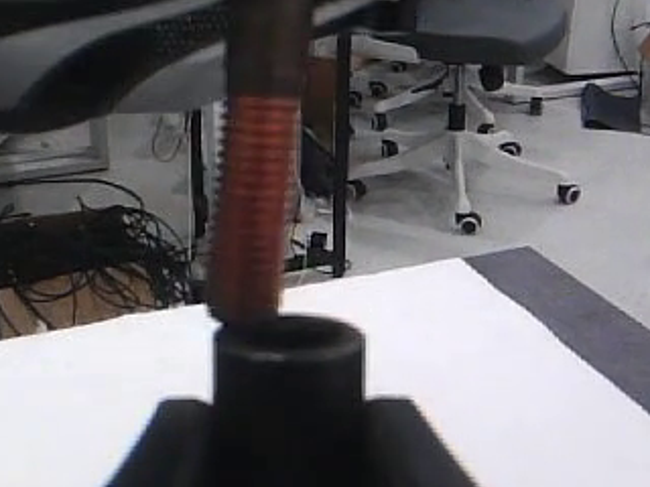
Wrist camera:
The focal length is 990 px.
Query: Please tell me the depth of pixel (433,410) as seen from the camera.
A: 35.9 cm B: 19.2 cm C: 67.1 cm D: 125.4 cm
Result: C
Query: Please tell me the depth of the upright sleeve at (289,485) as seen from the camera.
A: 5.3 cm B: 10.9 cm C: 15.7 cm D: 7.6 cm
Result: B
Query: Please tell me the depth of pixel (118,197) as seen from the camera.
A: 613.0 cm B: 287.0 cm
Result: B
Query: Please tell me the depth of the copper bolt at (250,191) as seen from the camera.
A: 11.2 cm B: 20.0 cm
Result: A
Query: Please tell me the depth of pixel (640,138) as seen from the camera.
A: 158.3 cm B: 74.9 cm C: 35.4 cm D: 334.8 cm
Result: D
